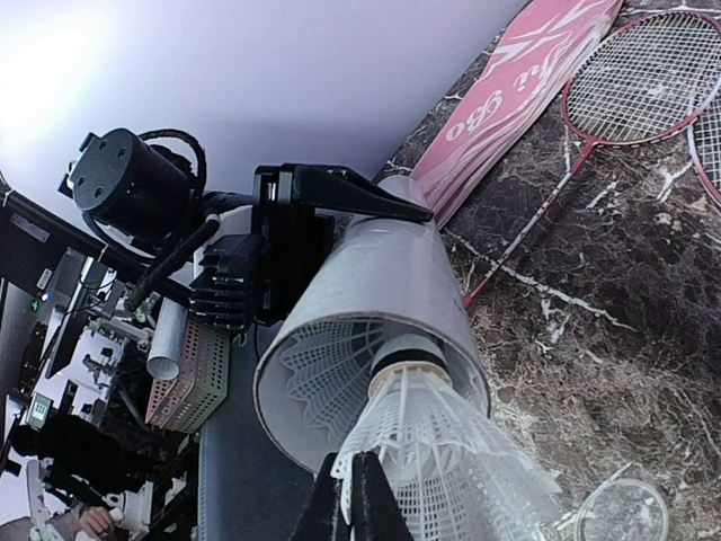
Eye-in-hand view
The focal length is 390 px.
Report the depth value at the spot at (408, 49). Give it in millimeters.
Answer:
Around 625 mm.
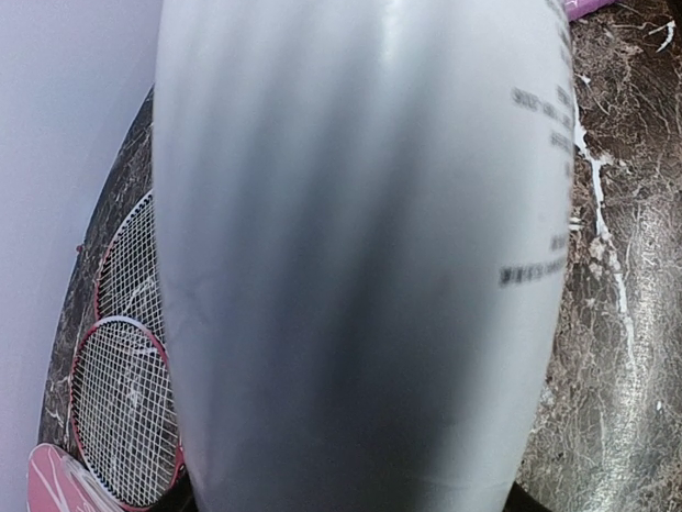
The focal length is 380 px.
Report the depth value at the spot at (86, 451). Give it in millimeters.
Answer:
Around 341 mm.
